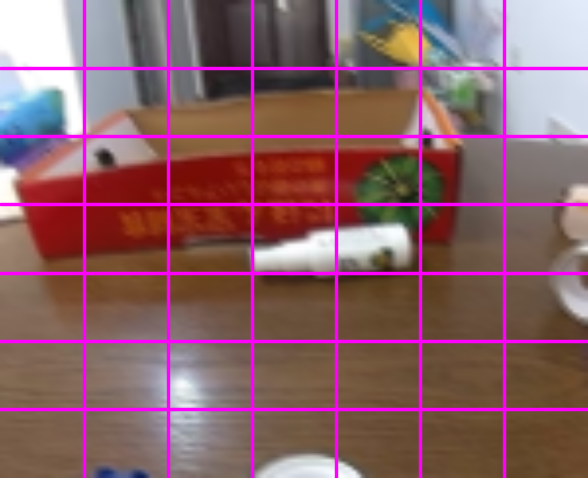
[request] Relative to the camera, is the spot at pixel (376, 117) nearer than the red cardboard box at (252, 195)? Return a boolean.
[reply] false
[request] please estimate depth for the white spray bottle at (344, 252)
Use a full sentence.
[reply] In camera coordinates, the white spray bottle at (344, 252) has a depth of 0.319 meters.
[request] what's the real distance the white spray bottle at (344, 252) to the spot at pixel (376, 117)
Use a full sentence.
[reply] Going straight from the white spray bottle at (344, 252) to the spot at pixel (376, 117) covers 0.278 meters.
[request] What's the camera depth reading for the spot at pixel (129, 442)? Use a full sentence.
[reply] The camera is separated from the spot at pixel (129, 442) by 0.220 meters.
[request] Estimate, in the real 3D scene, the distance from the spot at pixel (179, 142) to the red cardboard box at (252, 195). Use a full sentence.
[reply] A straight line from the spot at pixel (179, 142) to the red cardboard box at (252, 195) would be 0.264 meters long.
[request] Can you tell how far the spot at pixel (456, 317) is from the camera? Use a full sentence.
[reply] The distance from the camera to the spot at pixel (456, 317) is 0.285 meters.
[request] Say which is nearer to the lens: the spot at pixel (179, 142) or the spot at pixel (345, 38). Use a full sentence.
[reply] Weighing the spot at pixel (179, 142) against the spot at pixel (345, 38) for camera distance, the nearer is the spot at pixel (179, 142).
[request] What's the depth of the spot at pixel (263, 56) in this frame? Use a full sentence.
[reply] The range from the camera to the spot at pixel (263, 56) is 4.642 meters.
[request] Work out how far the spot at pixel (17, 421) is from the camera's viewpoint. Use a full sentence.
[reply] Looking through the camera, the spot at pixel (17, 421) is about 0.238 meters away.
